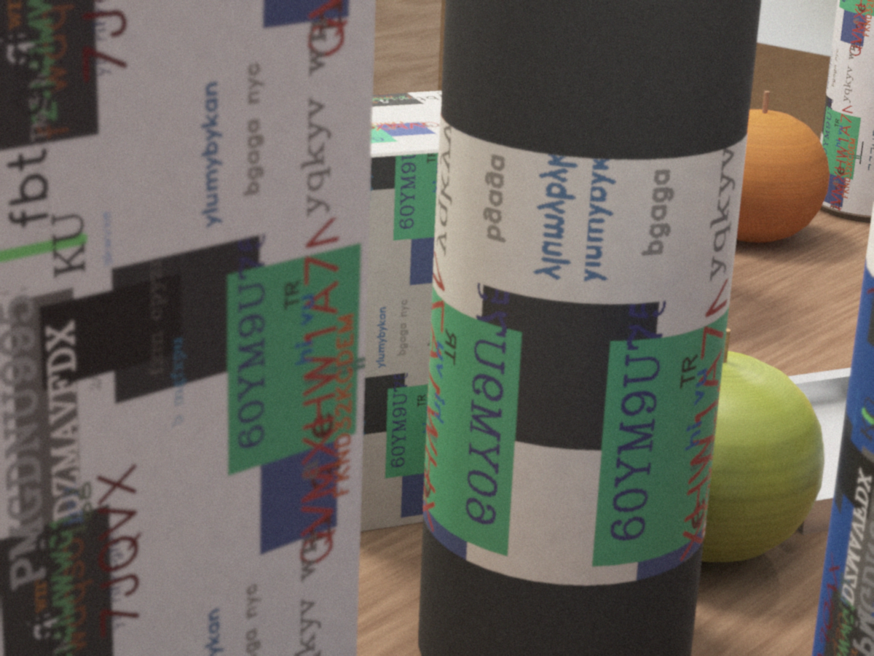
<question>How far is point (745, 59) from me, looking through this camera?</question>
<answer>16.2 inches</answer>
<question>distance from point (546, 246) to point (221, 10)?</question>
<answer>6.7 inches</answer>
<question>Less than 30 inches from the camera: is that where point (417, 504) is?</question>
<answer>yep</answer>
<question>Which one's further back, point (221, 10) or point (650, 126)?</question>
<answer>point (650, 126)</answer>
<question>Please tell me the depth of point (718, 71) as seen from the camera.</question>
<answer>15.9 inches</answer>
